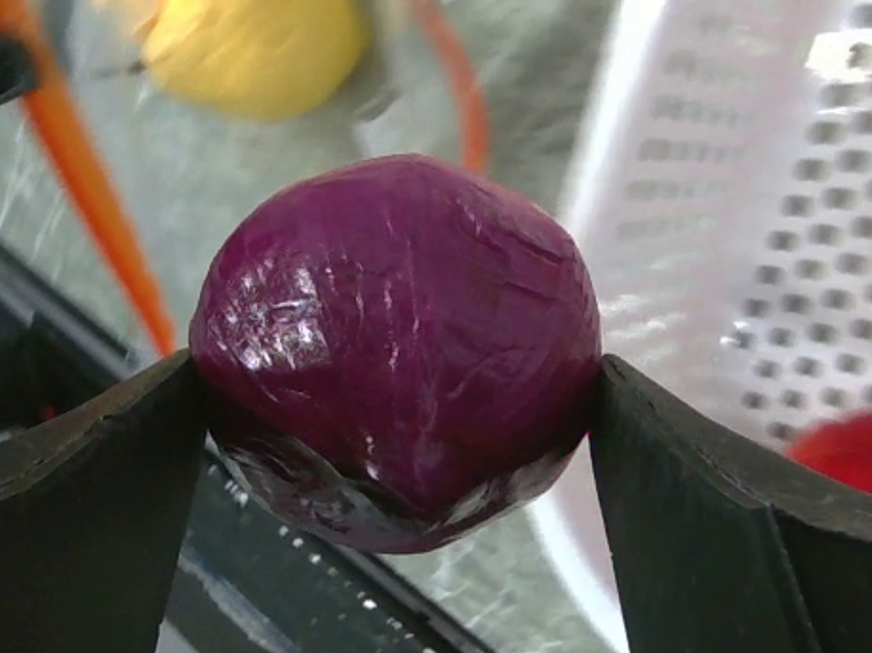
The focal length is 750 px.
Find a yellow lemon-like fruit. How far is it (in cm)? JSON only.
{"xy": [261, 31], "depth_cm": 27.6}
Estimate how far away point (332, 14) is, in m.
0.290
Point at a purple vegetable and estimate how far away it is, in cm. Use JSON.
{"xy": [396, 318], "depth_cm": 11.4}
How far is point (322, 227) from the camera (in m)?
0.120
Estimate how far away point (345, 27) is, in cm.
29.7
